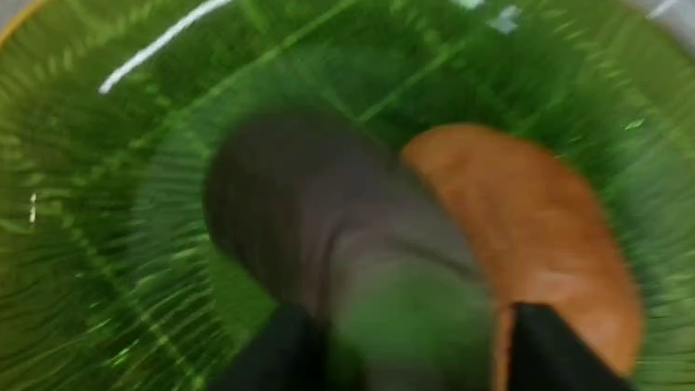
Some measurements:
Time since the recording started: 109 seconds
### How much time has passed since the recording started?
109 seconds

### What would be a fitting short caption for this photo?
Two rounded objects on a leaf-patterned green dish

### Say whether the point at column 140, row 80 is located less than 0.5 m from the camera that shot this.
yes

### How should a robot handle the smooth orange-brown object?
Grip it gently across its narrower width so it doesn't roll or slip away.

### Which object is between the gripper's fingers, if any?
The dark, eggplant-like object with a green end

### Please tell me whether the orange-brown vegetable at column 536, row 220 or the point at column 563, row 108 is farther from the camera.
the point at column 563, row 108

